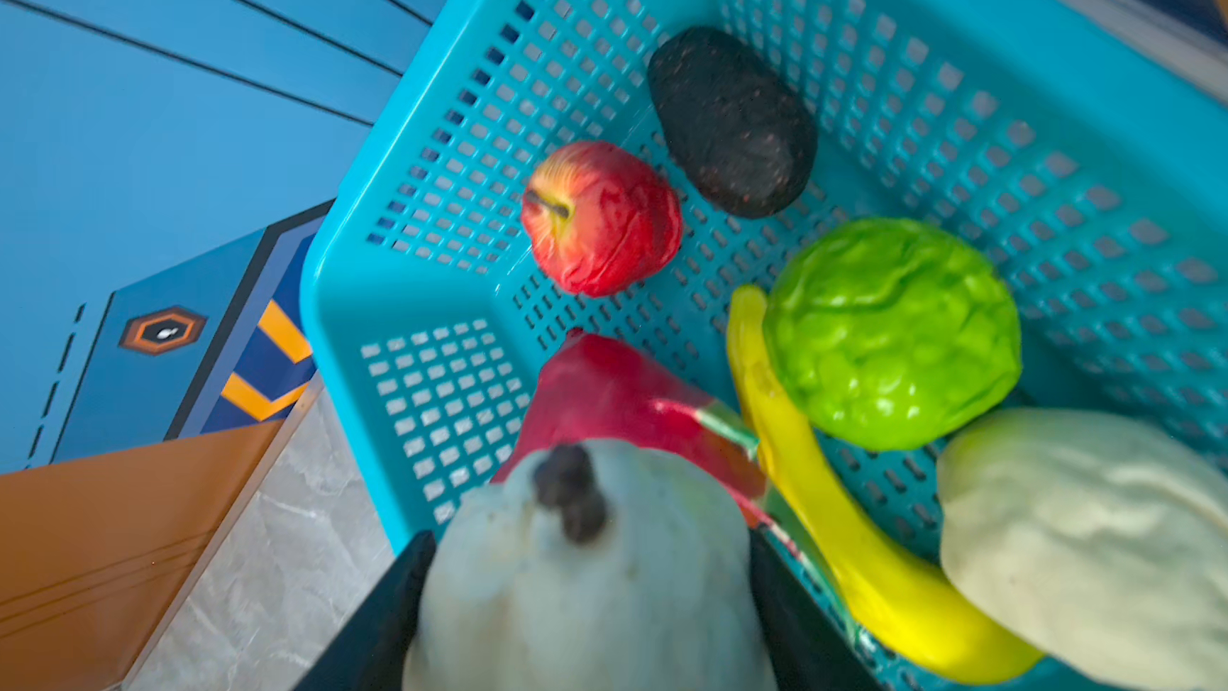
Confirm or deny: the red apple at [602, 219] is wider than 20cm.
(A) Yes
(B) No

B

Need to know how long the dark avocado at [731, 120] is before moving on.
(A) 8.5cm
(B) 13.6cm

A

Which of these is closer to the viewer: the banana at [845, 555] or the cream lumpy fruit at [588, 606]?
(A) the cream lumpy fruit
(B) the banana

A

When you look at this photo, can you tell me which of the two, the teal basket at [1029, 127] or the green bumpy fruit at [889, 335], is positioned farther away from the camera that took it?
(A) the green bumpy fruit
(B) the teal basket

A

